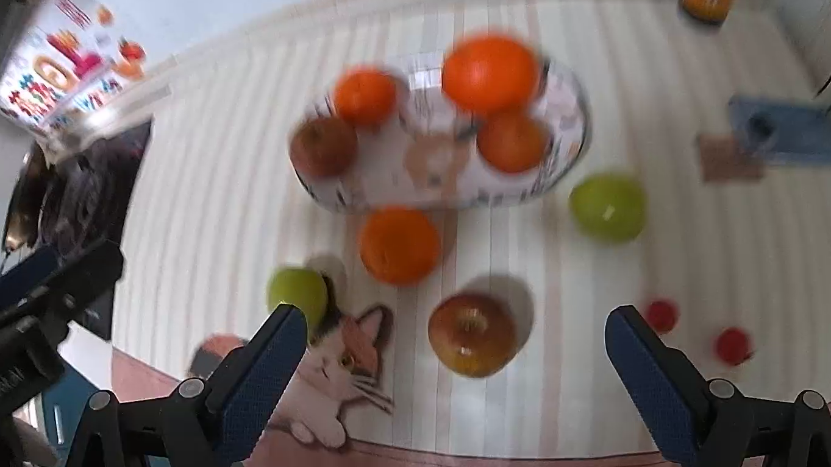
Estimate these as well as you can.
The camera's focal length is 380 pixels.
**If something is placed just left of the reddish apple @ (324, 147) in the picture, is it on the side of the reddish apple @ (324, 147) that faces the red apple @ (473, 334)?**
No.

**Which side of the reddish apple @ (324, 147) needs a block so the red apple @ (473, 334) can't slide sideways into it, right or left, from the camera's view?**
Right.

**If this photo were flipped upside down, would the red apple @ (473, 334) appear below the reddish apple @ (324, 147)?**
No.

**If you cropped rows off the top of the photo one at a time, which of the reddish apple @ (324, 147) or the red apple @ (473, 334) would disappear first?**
The reddish apple.

